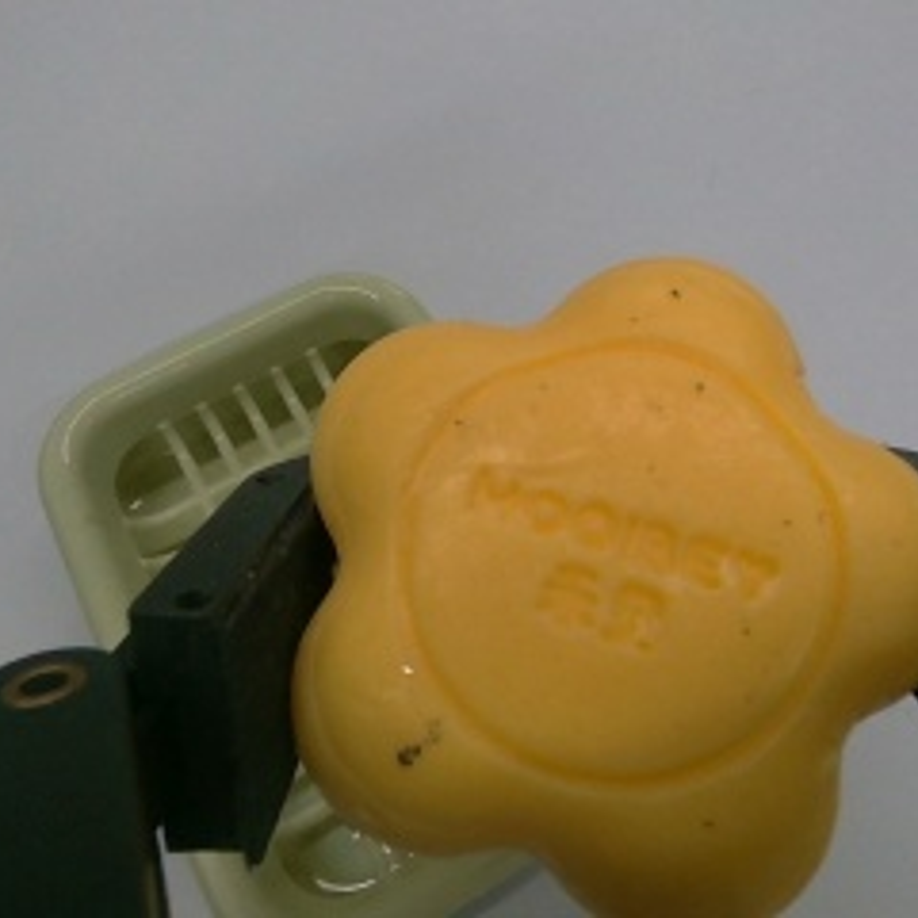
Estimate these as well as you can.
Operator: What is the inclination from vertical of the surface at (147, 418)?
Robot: Around 27°.
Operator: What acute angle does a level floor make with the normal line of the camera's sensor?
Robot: Around 68°.
